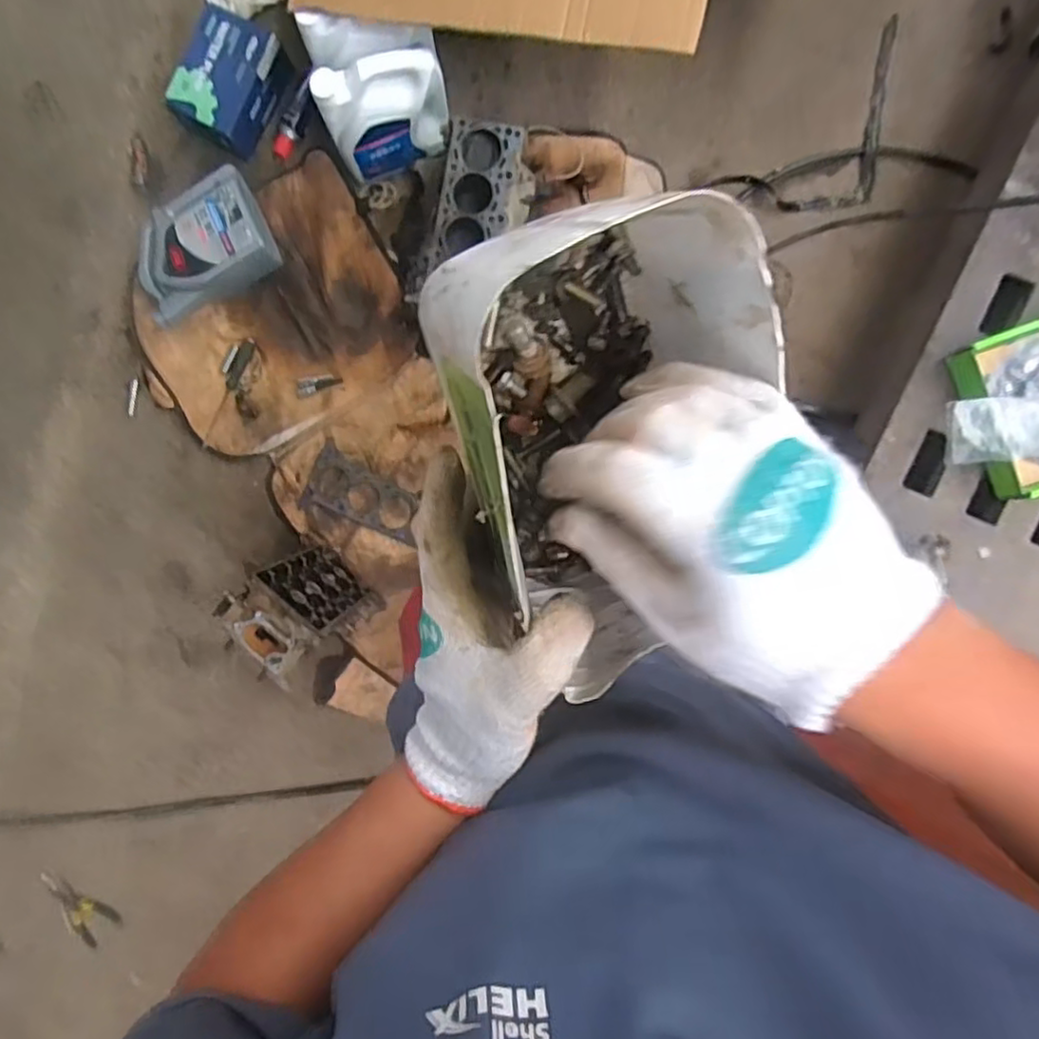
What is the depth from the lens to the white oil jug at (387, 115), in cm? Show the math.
Edge pixels: (318, 112), (444, 81)
Real size parallel to the image plane ≈ 23.9 cm
Size in pixels = √((444 - 318)² + (112 - 81)²) = 130 px
Focal length ≈ 660 px
Depth = focal length × real size / size in pixels = 660 × 23.9 / 130 = 121.3 cm
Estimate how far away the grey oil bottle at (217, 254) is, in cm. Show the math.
Edge pixels: (137, 279), (262, 214)
Real size parallel to the image plane ≈ 28.5 cm
Size in pixels = √((262 - 137)² + (279 - 214)²) = 141 px
Depth = focal length × real size / size in pixels = 660 × 28.5 / 141 = 133.4 cm
